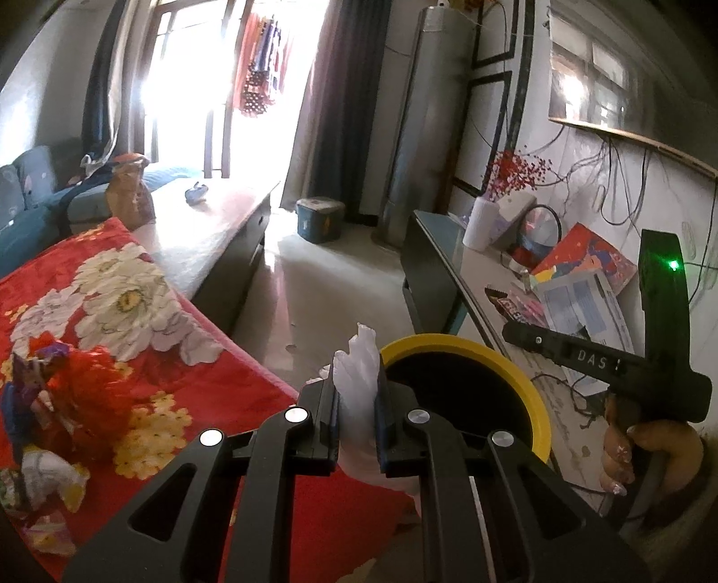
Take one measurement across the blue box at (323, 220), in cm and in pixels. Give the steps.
Actual size ≈ 31.3 cm
Edge pixels: (297, 220), (343, 220)
Apparent size = 343 - 297 = 46 px
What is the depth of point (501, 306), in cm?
64.5
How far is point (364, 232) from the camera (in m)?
2.053
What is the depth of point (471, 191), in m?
1.475
